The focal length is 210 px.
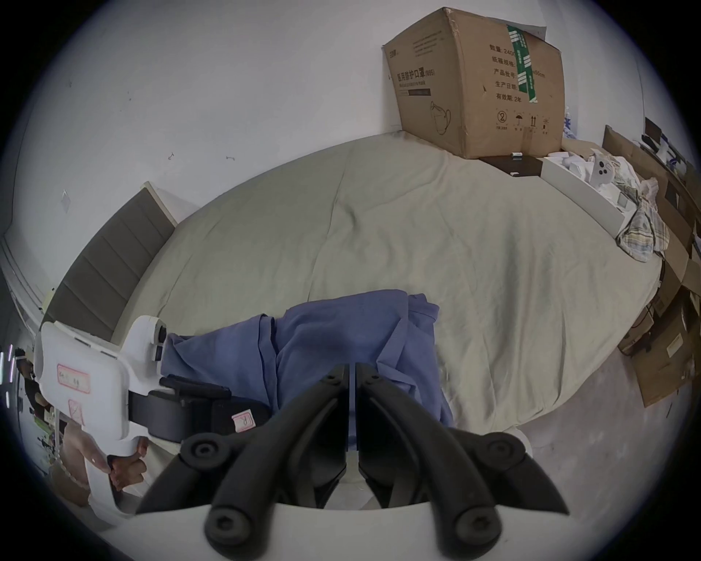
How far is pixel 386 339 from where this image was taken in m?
0.200

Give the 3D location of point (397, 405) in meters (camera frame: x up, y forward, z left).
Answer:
(-0.045, 0.064, -0.017)

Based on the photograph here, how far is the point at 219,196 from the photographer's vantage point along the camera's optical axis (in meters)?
0.965

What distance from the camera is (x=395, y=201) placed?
401 mm

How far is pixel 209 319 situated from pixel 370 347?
0.310m

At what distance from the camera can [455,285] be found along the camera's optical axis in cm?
24.7

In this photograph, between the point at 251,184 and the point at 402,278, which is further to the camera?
the point at 251,184

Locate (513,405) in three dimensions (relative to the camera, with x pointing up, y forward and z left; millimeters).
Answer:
(-124, 138, -161)

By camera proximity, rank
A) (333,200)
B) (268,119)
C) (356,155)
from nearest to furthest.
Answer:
(333,200)
(356,155)
(268,119)

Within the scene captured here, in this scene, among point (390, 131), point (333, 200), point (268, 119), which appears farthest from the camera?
point (390, 131)

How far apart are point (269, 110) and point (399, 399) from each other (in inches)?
46.67

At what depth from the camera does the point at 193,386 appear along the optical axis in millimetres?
120

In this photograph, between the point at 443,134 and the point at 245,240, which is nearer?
the point at 245,240

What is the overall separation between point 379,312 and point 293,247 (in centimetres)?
24.0

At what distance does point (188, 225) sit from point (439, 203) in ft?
3.639

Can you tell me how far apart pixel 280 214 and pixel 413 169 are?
14.90 inches

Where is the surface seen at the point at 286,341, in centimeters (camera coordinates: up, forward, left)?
(-8.0, 25.9, 8.5)

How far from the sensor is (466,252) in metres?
0.275

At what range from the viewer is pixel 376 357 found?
19.4cm

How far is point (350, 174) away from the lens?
1.859 feet

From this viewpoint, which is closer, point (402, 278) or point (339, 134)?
point (402, 278)

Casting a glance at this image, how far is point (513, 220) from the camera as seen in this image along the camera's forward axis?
292mm

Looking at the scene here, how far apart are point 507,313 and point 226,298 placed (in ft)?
1.467
